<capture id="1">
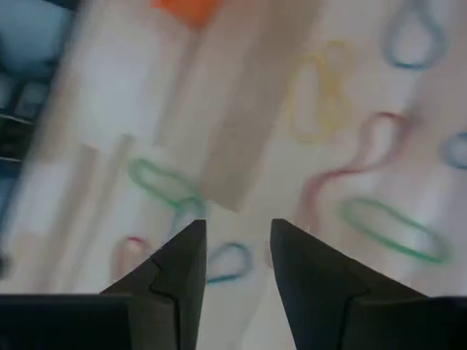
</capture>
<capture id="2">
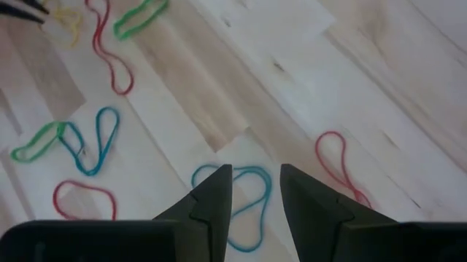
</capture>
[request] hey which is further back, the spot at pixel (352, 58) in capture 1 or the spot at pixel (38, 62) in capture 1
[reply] the spot at pixel (38, 62) in capture 1
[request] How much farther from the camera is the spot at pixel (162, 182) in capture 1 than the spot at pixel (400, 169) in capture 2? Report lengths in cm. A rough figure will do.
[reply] 9 centimeters
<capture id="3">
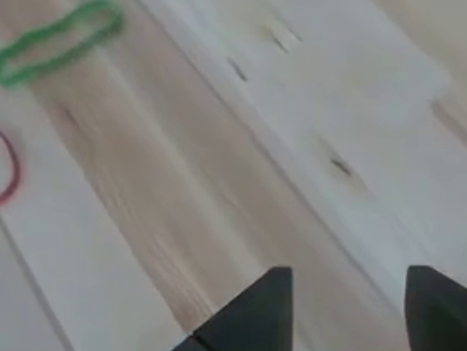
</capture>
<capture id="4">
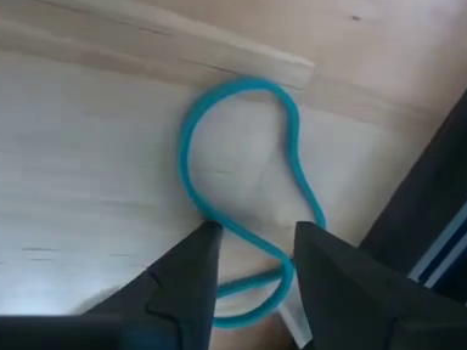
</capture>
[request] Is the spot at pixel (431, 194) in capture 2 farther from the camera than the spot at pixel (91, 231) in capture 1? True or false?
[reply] false
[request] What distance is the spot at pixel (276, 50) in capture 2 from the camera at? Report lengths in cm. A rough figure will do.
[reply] 24 centimeters
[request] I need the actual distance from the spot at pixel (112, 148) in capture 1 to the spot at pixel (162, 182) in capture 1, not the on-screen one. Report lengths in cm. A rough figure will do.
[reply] 6 centimeters
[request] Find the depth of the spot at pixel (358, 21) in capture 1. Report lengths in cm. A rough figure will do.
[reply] 26 centimeters
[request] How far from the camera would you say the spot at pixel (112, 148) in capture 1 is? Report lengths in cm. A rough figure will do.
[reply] 30 centimeters
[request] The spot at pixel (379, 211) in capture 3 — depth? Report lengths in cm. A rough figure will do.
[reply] 25 centimeters
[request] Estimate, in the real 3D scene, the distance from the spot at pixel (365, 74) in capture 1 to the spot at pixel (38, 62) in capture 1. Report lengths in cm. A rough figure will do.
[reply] 32 centimeters
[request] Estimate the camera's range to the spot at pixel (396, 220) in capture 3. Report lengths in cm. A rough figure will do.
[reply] 25 centimeters
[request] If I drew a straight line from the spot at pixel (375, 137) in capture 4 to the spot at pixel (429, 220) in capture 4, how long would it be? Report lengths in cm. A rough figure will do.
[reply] 4 centimeters
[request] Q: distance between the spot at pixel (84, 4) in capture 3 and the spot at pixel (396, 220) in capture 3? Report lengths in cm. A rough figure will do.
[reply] 21 centimeters
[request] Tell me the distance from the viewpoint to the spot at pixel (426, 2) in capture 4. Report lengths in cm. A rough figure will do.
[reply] 8 centimeters
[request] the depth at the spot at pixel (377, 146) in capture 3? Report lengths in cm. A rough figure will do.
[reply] 26 centimeters
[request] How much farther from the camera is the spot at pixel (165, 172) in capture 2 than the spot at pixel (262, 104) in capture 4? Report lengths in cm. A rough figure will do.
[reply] 16 centimeters
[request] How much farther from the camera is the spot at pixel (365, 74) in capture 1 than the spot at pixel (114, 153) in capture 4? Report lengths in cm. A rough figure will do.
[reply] 18 centimeters
